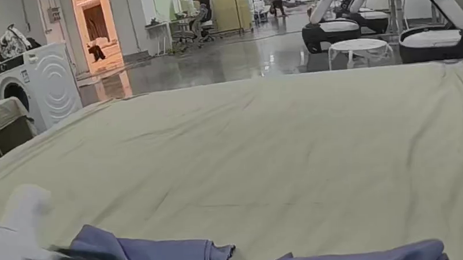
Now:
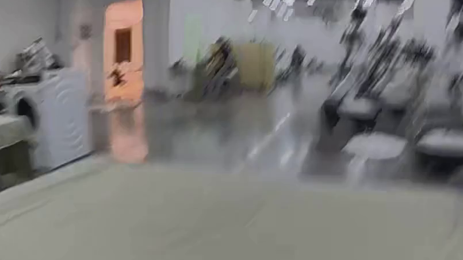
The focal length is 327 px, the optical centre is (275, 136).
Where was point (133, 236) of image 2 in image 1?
[138, 141]
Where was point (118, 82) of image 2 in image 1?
[98, 57]
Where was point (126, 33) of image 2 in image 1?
[95, 7]
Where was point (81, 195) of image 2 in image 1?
[83, 131]
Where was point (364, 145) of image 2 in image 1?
[349, 44]
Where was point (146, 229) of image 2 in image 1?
[149, 134]
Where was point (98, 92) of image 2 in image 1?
[82, 69]
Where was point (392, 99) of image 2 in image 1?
[371, 14]
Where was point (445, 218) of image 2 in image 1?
[432, 79]
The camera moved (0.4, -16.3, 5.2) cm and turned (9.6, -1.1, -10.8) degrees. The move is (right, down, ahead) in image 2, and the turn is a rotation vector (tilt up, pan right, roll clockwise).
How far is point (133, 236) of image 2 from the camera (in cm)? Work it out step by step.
Match in image 1: (138, 141)
Lens distortion: too large to triangulate
Estimated depth ≈ 72.2 cm
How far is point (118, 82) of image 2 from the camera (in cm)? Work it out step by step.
Match in image 1: (98, 57)
Lens distortion: too large to triangulate
Estimated depth ≈ 758.1 cm
